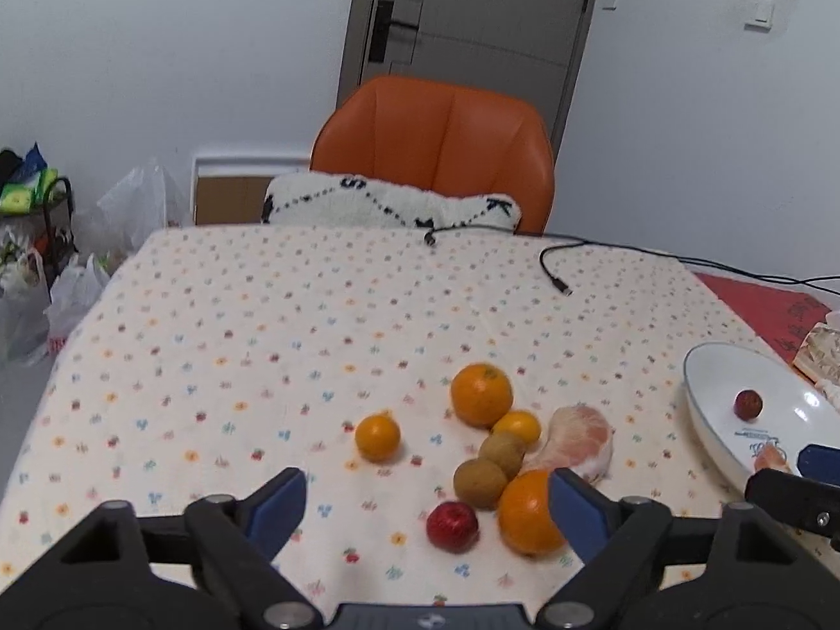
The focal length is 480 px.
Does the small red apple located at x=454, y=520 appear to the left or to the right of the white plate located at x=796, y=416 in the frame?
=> left
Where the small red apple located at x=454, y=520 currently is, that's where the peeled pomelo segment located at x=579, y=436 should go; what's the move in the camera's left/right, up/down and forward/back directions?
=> left 7.9 cm, then down 2.9 cm, then back 6.2 cm
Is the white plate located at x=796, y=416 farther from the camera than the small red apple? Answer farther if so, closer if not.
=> farther
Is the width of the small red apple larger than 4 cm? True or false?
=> false
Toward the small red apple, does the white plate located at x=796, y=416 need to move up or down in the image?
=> down
